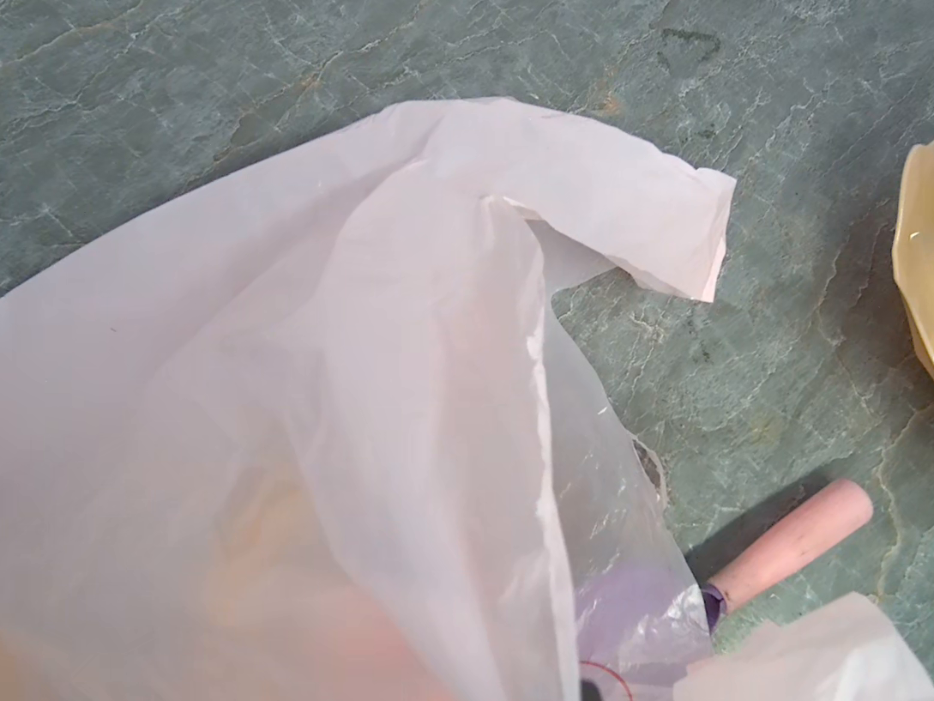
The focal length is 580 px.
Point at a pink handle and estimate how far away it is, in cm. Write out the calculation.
Position in the image: (833, 513)
Endpoints: (719, 595), (864, 491)
Size in the image = √((864 - 719)² + (595 - 491)²) = 178 px
Real size ≈ 9.3 cm
Distance from the camera = focal length · real size / size in the image = 580 · 9.3 / 178 = 30.3 cm
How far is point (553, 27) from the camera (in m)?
0.372
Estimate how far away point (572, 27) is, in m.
0.374
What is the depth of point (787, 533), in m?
0.298
